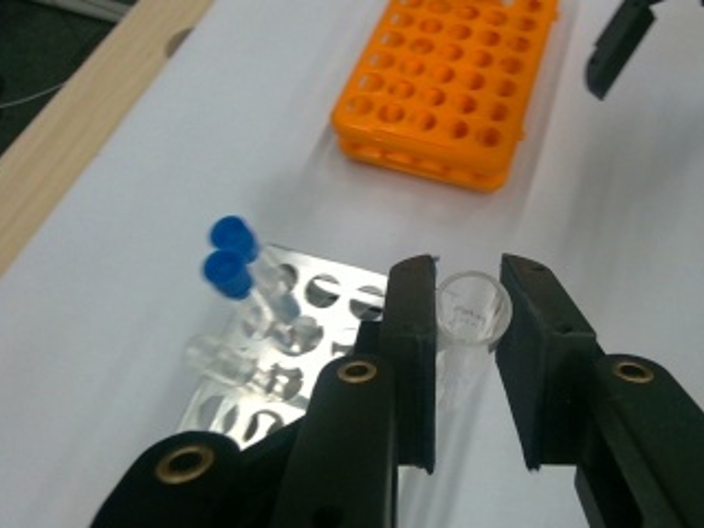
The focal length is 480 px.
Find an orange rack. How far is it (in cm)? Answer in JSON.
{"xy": [434, 102], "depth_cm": 33.1}
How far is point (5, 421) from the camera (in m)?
0.285
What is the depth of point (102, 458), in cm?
27.5
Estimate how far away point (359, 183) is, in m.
0.353
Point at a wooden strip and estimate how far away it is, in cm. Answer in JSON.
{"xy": [3, 212], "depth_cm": 37.4}
